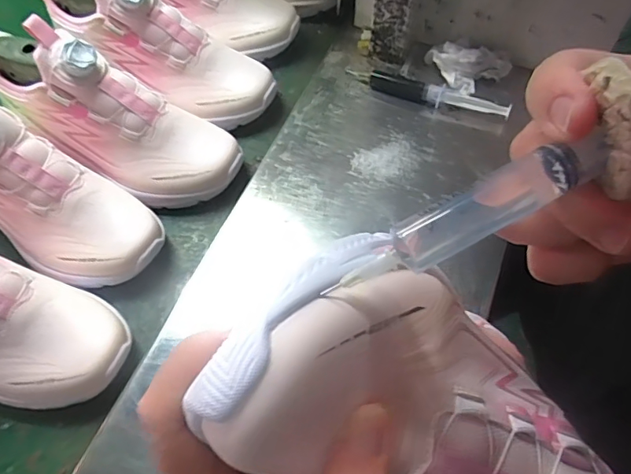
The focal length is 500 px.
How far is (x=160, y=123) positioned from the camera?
1.521 ft

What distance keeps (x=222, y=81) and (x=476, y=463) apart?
43.7 cm

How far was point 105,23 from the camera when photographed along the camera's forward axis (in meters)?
0.48

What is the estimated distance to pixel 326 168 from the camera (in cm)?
47.3

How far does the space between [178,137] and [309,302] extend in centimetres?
35.9

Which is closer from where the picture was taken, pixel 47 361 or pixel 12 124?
pixel 47 361

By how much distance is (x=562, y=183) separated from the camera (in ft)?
0.49

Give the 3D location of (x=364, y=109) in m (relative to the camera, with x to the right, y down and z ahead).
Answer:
(0.051, -0.133, 0.517)

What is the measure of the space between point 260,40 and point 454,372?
0.47 metres

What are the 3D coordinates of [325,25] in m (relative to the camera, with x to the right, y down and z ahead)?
(0.012, -0.261, 0.616)

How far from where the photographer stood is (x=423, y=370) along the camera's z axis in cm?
18.2

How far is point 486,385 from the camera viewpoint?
0.21 meters

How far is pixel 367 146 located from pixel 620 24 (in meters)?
0.26

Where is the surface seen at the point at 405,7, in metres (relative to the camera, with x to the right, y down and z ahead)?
(0.088, -0.225, 0.487)

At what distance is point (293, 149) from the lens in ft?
1.59

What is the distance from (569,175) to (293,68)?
482mm

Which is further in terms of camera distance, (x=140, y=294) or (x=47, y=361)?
(x=140, y=294)

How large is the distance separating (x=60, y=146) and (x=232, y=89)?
0.17 m

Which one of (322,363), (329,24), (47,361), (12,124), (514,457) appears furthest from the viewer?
(329,24)

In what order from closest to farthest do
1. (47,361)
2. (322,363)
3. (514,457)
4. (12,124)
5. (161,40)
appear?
(322,363) < (514,457) < (47,361) < (12,124) < (161,40)

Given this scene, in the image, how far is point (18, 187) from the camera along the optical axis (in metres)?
0.41

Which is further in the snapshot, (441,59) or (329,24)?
(329,24)

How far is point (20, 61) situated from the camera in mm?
438
